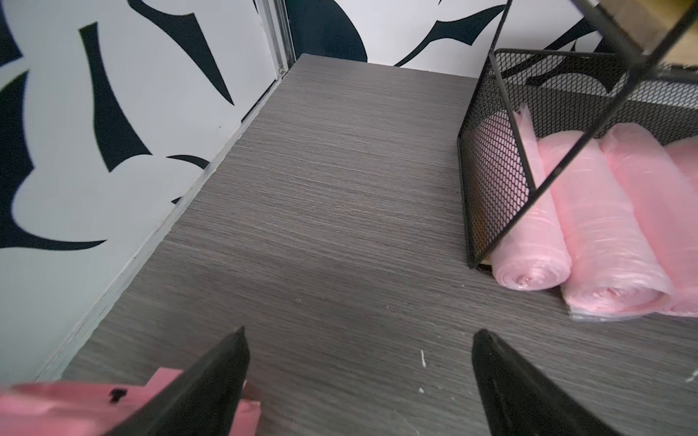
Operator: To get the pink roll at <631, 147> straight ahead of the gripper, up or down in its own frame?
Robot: Up
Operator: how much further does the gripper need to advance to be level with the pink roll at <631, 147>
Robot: About 0.136m
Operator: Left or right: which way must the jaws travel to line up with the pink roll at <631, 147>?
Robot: Right
